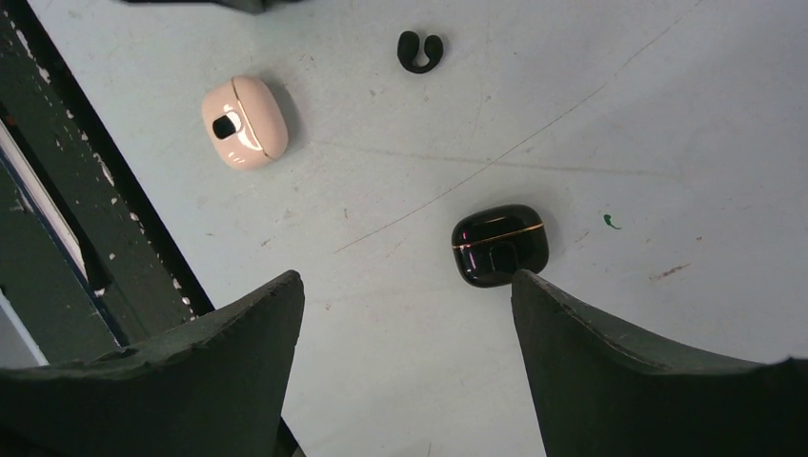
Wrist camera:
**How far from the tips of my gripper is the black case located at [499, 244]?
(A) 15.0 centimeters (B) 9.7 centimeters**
B

